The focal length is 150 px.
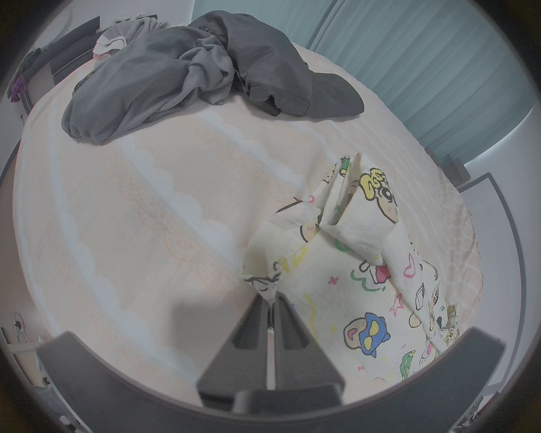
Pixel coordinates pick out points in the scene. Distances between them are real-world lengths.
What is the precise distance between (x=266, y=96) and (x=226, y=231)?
0.130 meters

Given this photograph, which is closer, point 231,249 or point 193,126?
point 231,249

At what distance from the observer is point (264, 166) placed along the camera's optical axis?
4.71 inches

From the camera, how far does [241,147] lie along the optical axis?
4.70 inches

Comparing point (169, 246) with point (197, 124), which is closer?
point (169, 246)

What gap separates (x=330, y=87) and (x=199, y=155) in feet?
0.826

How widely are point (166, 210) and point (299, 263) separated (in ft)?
0.300

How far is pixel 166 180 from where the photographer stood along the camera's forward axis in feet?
0.291

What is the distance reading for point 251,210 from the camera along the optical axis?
10.2 centimetres

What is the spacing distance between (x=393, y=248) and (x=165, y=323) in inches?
6.31

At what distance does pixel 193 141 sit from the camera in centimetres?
10.7

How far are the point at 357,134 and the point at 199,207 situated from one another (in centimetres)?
27.2

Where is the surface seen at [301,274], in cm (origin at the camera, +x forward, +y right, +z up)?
(8.6, 1.9, -3.6)

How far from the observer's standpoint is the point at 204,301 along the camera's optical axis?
0.072 meters

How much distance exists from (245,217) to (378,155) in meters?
0.265

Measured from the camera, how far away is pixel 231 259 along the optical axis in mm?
86

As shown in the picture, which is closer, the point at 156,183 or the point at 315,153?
the point at 156,183

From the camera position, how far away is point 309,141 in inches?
6.02

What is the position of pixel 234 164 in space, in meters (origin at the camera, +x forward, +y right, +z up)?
(0.111, -0.028, 0.042)

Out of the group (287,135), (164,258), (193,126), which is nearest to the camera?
(164,258)

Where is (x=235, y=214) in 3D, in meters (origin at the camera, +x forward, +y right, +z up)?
(0.098, -0.024, 0.002)

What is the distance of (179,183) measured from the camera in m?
0.092

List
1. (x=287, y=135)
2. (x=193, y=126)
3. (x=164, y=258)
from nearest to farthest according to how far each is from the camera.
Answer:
(x=164, y=258) → (x=193, y=126) → (x=287, y=135)
